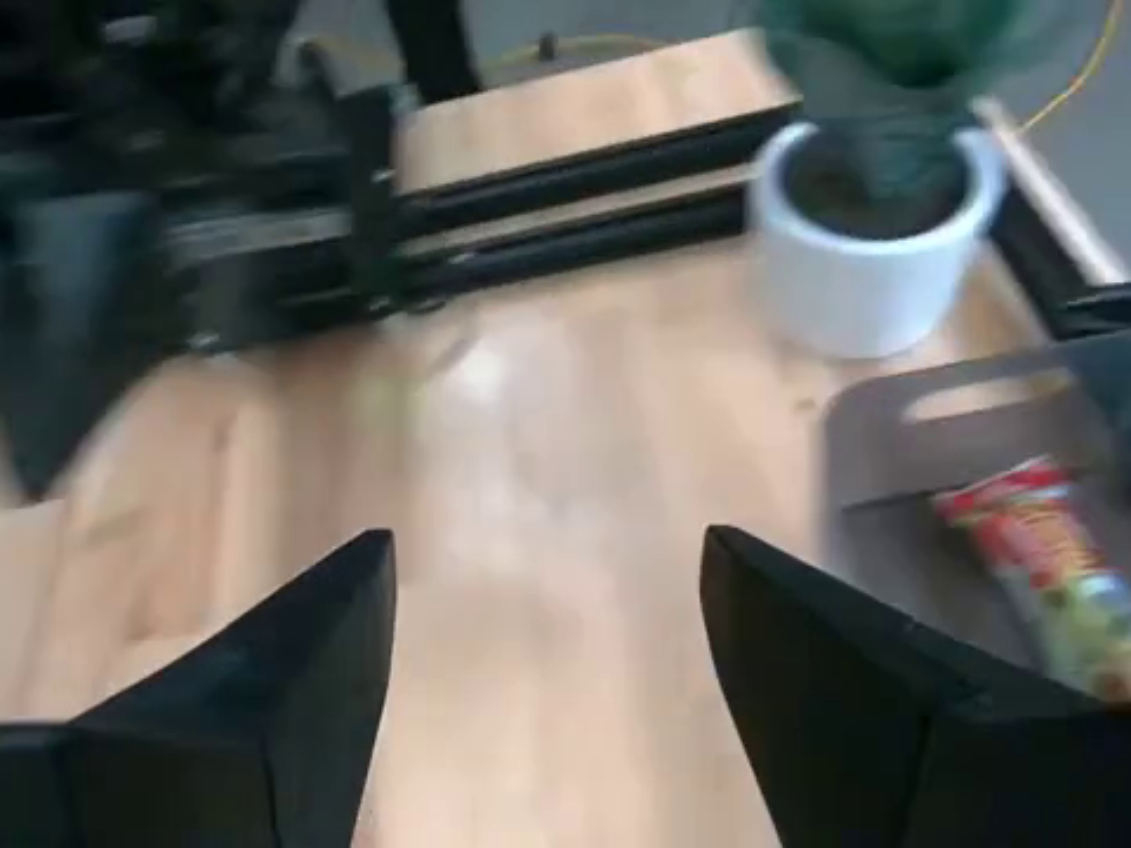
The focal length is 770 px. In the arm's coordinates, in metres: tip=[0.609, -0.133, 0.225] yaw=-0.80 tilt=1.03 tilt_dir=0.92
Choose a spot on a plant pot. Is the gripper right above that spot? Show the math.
Plant pot: at (854, 293)
Where the gripper would land: (649, 831)
Gap right in the image ≈ 0.117 m
Gap up in the image ≈ 0.195 m
Image right, in the arm's axes = (cos(yaw), sin(yaw)) = (cos(-0.80), sin(-0.80)) = (0.697, -0.717)
Image up, in the arm's axes = (-sin(yaw), cos(yaw)) = (0.717, 0.697)
Move = gap right × image right + gap up × image up = 0.117 × (0.697, -0.717) + 0.195 × (0.717, 0.697) = (0.221, 0.052) m
Target = tip + move = (0.609, -0.133) + (0.221, 0.052) = (0.830, -0.081) m
Distance to move = √(0.221² + 0.052²) = 0.227 m
Lined up (within 0.02 m)? 0.227 ≥ 0.02, so no
